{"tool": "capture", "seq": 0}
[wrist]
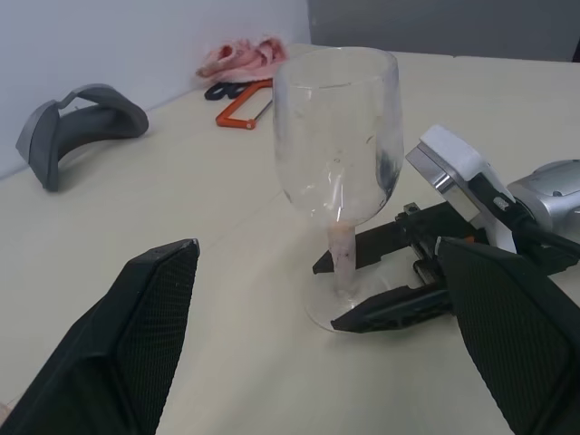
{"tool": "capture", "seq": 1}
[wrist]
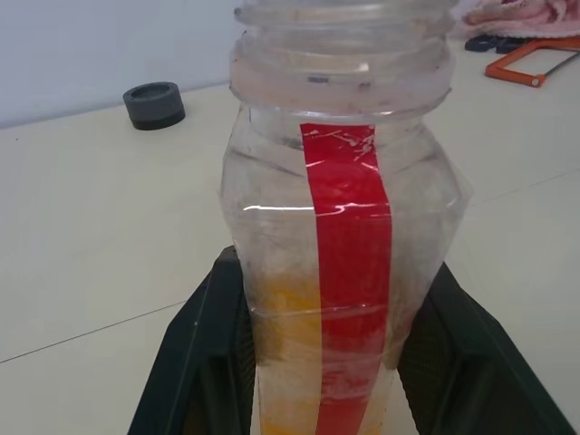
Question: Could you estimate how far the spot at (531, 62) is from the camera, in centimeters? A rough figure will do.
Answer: 45 centimeters

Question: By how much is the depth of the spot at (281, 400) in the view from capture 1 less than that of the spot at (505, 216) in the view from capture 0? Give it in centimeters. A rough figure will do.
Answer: 8 centimeters

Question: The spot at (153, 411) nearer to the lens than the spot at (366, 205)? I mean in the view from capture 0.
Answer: yes

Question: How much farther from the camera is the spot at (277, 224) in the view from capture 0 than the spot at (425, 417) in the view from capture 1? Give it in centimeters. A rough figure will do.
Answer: 28 centimeters

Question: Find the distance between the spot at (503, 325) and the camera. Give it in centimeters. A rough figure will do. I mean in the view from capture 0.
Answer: 7 centimeters

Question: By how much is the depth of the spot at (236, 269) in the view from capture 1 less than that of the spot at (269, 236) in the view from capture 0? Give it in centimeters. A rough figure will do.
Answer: 26 centimeters

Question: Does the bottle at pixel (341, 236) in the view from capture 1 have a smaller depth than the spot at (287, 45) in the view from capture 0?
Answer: yes

